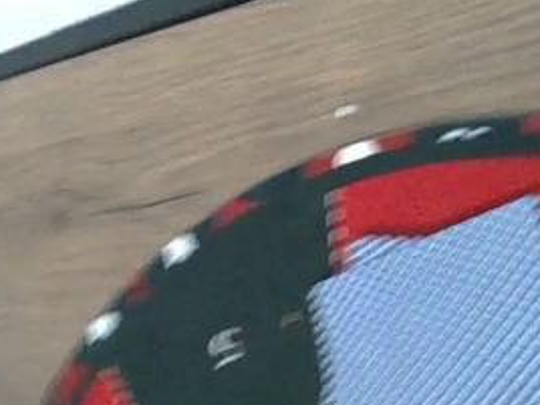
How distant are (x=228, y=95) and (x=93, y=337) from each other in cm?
13.1

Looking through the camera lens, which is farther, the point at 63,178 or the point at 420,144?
the point at 63,178

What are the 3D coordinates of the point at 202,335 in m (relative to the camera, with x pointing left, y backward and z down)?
(0.028, -0.326, 0.056)

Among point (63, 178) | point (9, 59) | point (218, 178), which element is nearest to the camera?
point (218, 178)

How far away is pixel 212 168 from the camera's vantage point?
0.352 meters

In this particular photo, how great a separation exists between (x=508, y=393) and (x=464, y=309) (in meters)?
0.030

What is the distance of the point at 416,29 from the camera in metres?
0.301

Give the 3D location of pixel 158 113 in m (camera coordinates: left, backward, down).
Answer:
(0.055, -0.386, -0.042)

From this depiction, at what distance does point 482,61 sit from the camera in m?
0.280

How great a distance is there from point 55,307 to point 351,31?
203mm

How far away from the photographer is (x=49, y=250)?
0.416 metres

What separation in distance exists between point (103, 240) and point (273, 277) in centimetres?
11.5

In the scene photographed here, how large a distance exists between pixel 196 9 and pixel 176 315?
0.508 feet

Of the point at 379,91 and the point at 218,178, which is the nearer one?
the point at 379,91

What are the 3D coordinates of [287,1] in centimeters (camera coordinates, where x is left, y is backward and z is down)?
(-0.7, -34.9, -8.6)

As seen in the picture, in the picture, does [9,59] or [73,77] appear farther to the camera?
[9,59]

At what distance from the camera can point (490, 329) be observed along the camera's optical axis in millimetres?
244

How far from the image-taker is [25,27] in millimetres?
474

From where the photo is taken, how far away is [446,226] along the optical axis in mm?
269

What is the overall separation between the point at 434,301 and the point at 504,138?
0.190 feet

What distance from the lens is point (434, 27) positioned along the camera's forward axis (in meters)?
0.296

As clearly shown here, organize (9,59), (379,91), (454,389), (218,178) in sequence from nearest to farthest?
(454,389)
(379,91)
(218,178)
(9,59)

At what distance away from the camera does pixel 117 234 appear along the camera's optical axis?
1.252ft
